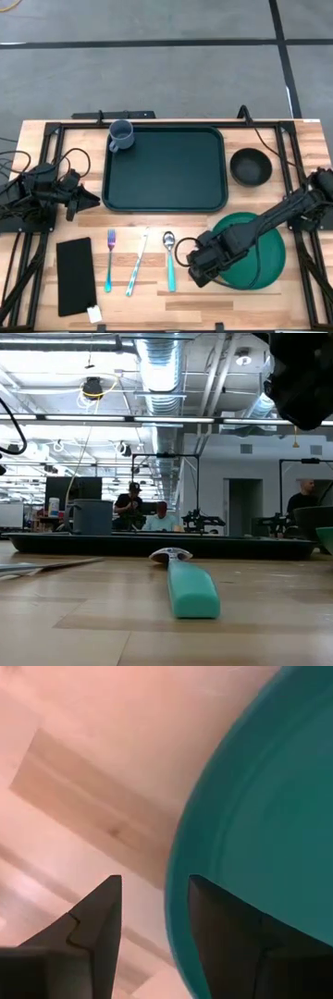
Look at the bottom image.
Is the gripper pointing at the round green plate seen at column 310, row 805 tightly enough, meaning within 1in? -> Nope.
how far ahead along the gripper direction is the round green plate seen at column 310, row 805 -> About 3.0cm.
